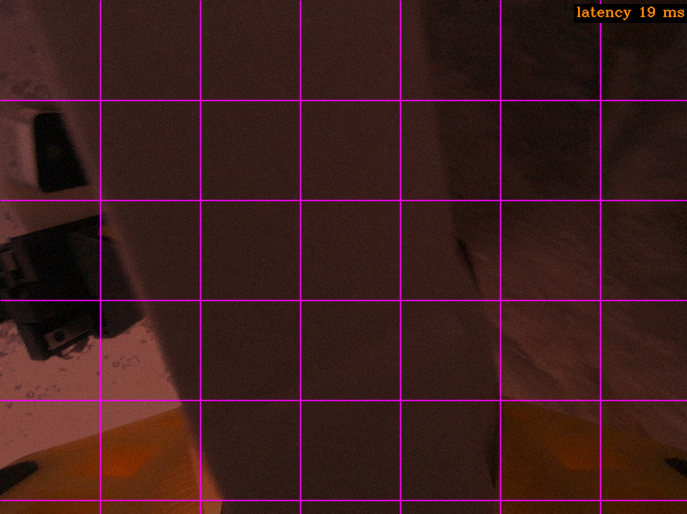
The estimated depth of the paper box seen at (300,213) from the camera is 5 cm.
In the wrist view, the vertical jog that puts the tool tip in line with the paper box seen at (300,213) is 5 cm up.
